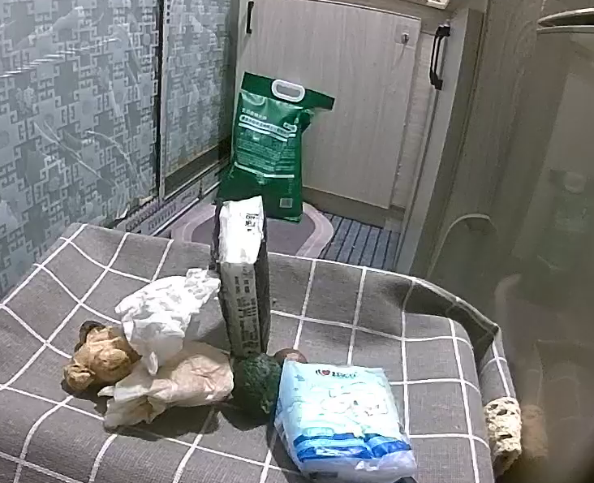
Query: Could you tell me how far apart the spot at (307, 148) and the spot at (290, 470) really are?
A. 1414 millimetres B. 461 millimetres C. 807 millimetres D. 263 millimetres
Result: A.
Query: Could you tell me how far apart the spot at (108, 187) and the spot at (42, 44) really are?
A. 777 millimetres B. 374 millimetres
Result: B.
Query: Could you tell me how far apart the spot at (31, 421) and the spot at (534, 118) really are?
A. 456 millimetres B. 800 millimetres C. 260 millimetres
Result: A.
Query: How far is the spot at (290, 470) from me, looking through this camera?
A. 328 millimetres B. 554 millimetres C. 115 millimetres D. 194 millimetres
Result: D.
